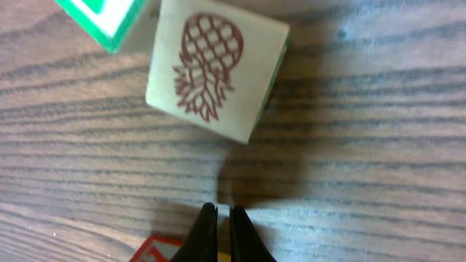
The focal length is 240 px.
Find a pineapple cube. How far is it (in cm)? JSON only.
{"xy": [215, 69], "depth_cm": 5.6}
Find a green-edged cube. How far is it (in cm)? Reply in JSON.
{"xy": [103, 18], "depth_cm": 5.9}
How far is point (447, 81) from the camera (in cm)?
7.1
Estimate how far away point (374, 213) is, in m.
0.09
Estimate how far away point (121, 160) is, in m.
0.11
